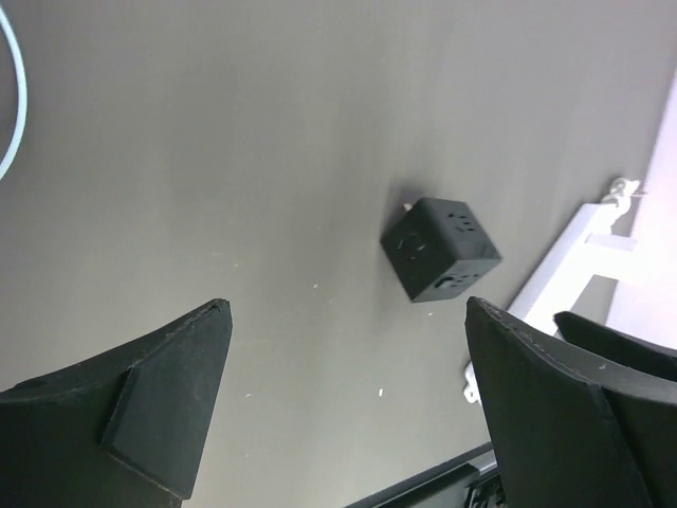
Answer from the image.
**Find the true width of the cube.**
0.076 m.

